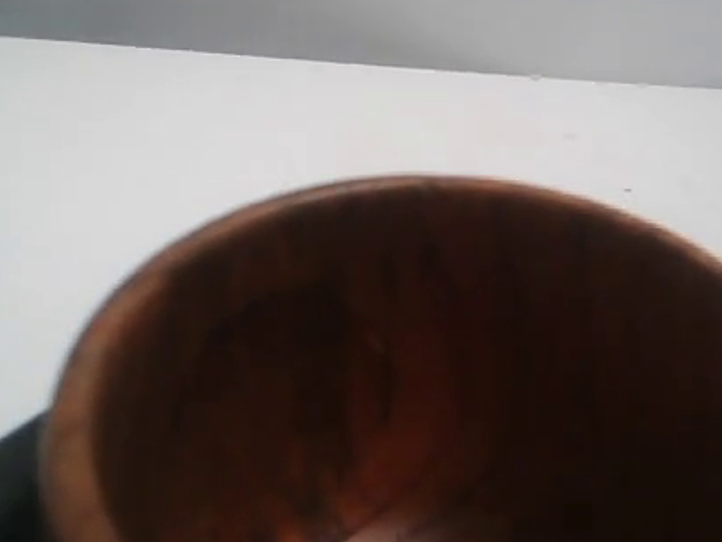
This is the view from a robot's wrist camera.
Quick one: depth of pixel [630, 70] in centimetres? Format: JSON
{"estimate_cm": 35.6}
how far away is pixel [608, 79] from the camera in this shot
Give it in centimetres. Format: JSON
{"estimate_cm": 36.1}
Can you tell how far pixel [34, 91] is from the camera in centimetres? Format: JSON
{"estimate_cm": 34.0}
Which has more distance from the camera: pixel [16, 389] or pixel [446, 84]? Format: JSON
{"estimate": "pixel [446, 84]"}
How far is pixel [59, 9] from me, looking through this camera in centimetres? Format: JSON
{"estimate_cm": 43.8}
